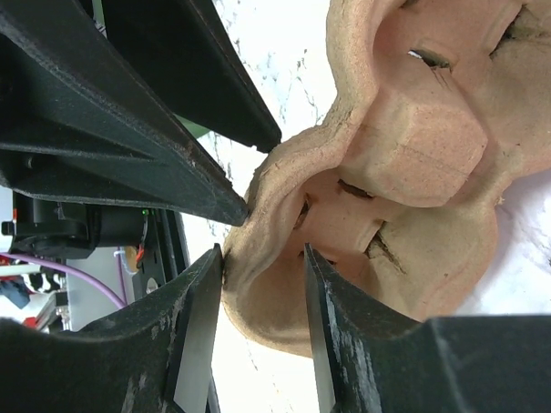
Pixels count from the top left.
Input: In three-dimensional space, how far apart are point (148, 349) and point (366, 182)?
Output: 3.9 inches
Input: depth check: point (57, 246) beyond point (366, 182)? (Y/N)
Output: Y
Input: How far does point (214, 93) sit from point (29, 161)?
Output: 2.6 inches
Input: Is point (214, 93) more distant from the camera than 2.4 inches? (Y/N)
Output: Y
